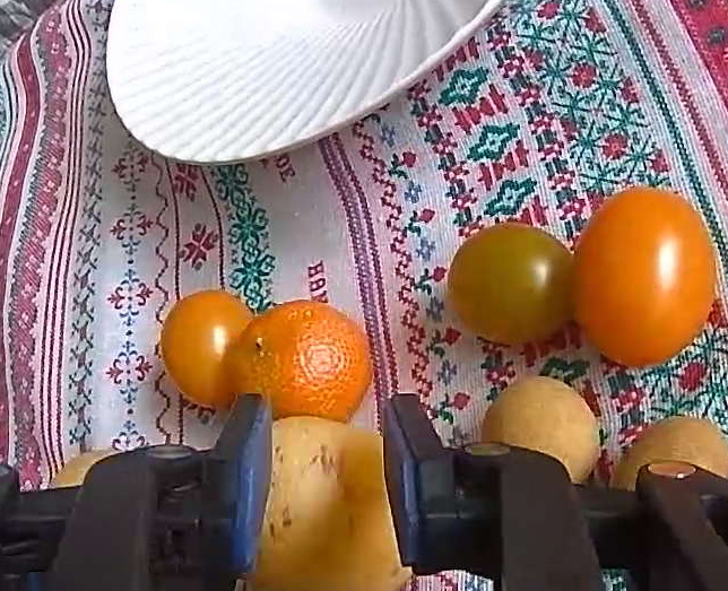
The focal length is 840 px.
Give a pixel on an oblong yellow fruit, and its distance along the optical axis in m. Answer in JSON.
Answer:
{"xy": [328, 524], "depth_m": 0.177}

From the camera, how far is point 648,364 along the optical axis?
6.81 inches

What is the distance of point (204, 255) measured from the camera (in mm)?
296

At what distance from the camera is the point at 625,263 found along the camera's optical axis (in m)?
0.168

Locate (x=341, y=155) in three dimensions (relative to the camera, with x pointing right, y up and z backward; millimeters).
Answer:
(-7, 43, -258)

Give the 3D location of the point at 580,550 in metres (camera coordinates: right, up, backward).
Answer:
(0.021, -0.025, -0.078)

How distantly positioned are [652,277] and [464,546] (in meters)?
0.086

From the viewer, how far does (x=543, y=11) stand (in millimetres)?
220

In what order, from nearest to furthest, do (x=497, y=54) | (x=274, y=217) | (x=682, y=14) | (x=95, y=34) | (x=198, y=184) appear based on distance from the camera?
(x=682, y=14)
(x=497, y=54)
(x=274, y=217)
(x=198, y=184)
(x=95, y=34)

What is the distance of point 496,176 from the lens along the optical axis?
0.749 feet

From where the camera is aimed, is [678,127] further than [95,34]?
No

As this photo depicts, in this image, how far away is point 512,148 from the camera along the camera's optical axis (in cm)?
22.6

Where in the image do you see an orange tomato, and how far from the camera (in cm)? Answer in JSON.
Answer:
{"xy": [646, 270], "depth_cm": 16.5}

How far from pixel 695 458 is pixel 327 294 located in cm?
13.2

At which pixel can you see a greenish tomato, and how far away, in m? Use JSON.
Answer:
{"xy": [508, 283], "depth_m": 0.191}

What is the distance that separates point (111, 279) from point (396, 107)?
0.442 ft

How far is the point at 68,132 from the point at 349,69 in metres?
0.198

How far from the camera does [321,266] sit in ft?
0.852

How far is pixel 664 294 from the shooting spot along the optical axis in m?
0.164

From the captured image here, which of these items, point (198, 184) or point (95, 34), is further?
point (95, 34)
